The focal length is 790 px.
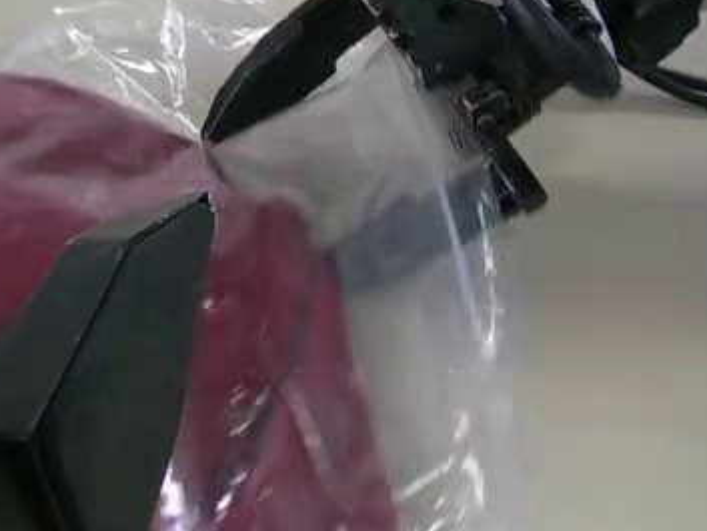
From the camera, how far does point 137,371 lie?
3.13 inches

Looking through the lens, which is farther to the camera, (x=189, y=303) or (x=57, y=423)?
(x=189, y=303)

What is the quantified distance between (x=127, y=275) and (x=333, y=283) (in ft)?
0.474

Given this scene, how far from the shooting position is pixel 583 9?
7.35 inches

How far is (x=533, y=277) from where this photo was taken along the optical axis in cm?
25.0

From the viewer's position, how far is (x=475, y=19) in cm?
20.4

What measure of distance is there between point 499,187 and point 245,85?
0.086m

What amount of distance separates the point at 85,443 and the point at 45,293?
15 mm

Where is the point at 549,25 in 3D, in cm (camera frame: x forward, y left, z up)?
(17.3, -4.5, 5.5)

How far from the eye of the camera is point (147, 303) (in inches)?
3.25

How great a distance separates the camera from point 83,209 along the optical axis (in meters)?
0.189

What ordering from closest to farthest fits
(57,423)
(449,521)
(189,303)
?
1. (57,423)
2. (189,303)
3. (449,521)

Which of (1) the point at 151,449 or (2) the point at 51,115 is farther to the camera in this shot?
(2) the point at 51,115

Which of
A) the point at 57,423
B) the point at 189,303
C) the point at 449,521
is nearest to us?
the point at 57,423

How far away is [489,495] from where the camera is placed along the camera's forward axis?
0.689ft

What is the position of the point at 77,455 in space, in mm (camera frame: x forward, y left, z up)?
(69, 23, -16)

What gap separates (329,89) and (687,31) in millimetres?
119

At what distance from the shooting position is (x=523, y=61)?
0.686 ft

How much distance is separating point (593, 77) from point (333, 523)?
0.119 meters

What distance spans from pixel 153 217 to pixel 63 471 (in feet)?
0.108

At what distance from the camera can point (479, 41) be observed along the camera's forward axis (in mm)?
207

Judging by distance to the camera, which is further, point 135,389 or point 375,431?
point 375,431

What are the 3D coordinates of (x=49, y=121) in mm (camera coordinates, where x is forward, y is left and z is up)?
(204, 77, 37)
